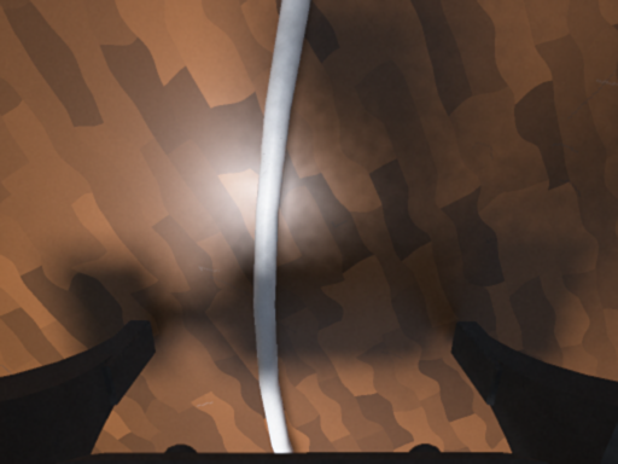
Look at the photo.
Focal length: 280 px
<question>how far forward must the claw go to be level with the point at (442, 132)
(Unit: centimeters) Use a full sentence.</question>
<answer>The remaining forward travel before the fingers are even with the point at (442, 132) is 0.5 cm.</answer>
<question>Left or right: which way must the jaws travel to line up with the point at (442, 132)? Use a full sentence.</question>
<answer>Relative to my fingers, the point at (442, 132) is on my right.</answer>
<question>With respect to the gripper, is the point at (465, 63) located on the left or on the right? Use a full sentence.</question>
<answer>The lateral correction needed for the point at (465, 63) is to the right.</answer>
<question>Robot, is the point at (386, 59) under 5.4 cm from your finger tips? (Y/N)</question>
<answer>N</answer>
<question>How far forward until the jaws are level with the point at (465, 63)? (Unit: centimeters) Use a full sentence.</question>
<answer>Measured along the approach axis, the fingertips are short of the point at (465, 63) by 0.6 cm.</answer>
